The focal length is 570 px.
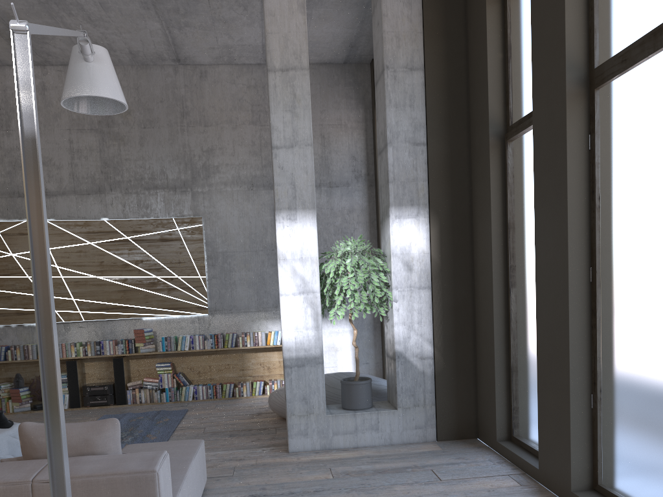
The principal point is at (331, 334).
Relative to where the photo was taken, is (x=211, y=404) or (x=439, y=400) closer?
(x=439, y=400)

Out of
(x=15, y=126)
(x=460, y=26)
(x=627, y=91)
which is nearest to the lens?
(x=627, y=91)

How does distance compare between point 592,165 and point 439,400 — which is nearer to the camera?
point 592,165

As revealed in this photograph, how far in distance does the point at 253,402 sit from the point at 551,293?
5.26 meters

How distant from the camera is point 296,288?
18.6 ft

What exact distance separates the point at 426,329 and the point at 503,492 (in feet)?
6.36

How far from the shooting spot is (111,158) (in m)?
8.61

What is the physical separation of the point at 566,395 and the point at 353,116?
6.33 m

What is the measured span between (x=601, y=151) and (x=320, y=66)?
610 centimetres

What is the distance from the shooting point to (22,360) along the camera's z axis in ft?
27.6

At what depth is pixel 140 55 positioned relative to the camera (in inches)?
324

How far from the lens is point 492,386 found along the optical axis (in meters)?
5.52

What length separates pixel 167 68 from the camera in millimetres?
8590

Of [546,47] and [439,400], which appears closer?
[546,47]

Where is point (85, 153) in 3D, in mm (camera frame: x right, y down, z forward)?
(-3714, -2720, 8560)

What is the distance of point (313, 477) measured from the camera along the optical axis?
5.03m

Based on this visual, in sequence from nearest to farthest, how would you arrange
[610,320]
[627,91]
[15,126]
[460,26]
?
1. [627,91]
2. [610,320]
3. [460,26]
4. [15,126]

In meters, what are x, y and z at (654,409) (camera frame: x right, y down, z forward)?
(1.98, 0.47, 3.48)

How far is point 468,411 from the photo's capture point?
5.97 metres

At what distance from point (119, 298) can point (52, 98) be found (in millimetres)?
3106

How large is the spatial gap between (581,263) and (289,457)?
324 centimetres

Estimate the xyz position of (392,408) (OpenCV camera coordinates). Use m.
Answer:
(0.64, 0.78, 6.00)

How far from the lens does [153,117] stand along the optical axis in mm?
8621
